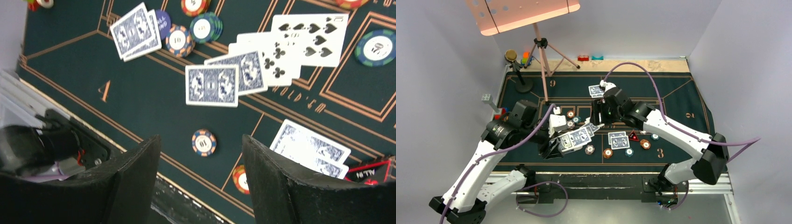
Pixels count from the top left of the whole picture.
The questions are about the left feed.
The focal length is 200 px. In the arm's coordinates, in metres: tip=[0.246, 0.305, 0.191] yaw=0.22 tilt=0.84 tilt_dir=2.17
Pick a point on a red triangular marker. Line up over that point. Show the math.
Red triangular marker: pixel (373, 173)
Where the gripper would land: (244, 127)
Error right in the picture ≈ 0.164 m
Error up in the picture ≈ -0.052 m
Picture right, in the arm's axes = (cos(yaw), sin(yaw)) = (cos(0.22), sin(0.22)) = (0.976, 0.218)
Picture up, in the arm's axes = (-sin(yaw), cos(yaw)) = (-0.218, 0.976)
Move = error right · picture right + error up · picture up = 0.164 · (0.976, 0.218) + (-0.052) · (-0.218, 0.976) = (0.171, -0.015) m
Target = tip + move = (0.246, 0.305) + (0.171, -0.015) = (0.417, 0.290) m
Length of the move = √(0.171² + (-0.015)²) = 0.172 m
Lined up already (within 0.02 m)? 0.172 ≥ 0.02, so no
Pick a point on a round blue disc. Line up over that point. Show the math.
Round blue disc: pixel (162, 19)
Where the gripper would land: (244, 127)
Error right in the picture ≈ -0.131 m
Error up in the picture ≈ 0.173 m
Picture right, in the arm's axes = (cos(yaw), sin(yaw)) = (cos(0.22), sin(0.22)) = (0.976, 0.218)
Picture up, in the arm's axes = (-sin(yaw), cos(yaw)) = (-0.218, 0.976)
Move = error right · picture right + error up · picture up = -0.131 · (0.976, 0.218) + 0.173 · (-0.218, 0.976) = (-0.166, 0.140) m
Target = tip + move = (0.246, 0.305) + (-0.166, 0.140) = (0.080, 0.445) m
Length of the move = √((-0.166)² + 0.140²) = 0.217 m
Lined up already (within 0.02 m)? 0.217 ≥ 0.02, so no
